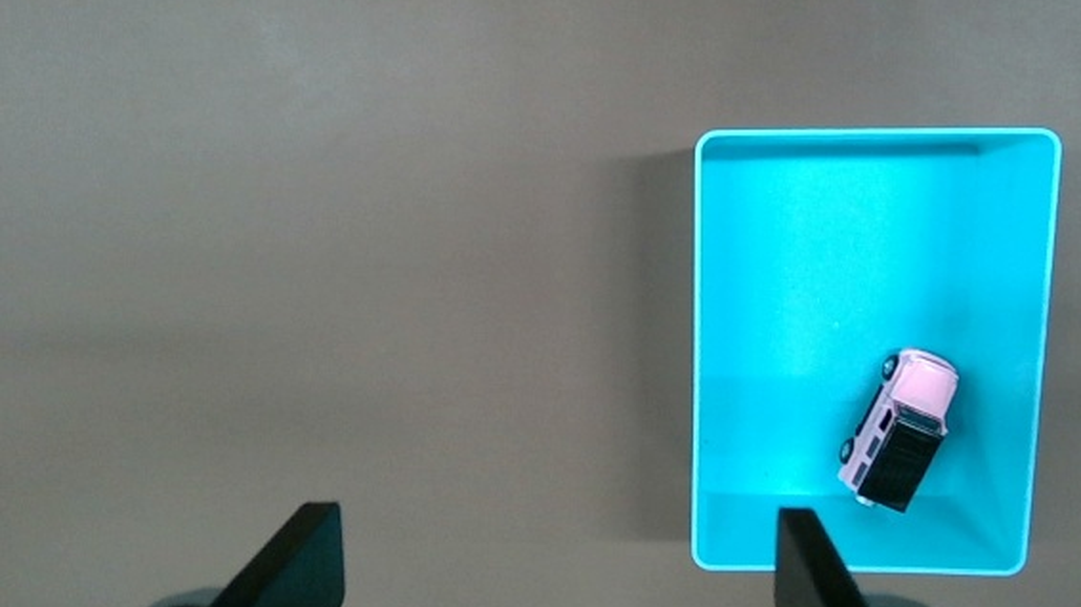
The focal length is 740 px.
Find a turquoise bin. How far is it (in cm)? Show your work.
Location: (850, 247)
Edge pixels: (694, 346), (1044, 352)
Apparent size = sqrt((1044 - 694)^2 + (352 - 346)^2) = 350 px
Real size ≈ 26.2 cm
Depth = focal length * real size / apparent size = 740 * 26.2 / 350 = 55.4 cm
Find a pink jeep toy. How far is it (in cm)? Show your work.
Location: (889, 451)
Edge pixels: (862, 503), (935, 358)
Apparent size = sqrt((935 - 862)^2 + (503 - 358)^2) = 162 px
Real size ≈ 12.8 cm
Depth = focal length * real size / apparent size = 740 * 12.8 / 162 = 58.5 cm
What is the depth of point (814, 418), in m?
0.635
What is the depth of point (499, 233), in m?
0.631
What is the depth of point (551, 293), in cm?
63.5
